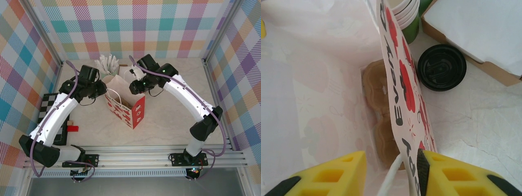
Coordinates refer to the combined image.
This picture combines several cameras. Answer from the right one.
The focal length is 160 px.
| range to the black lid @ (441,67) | 316 millimetres. |
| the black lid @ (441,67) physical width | 92 millimetres. |
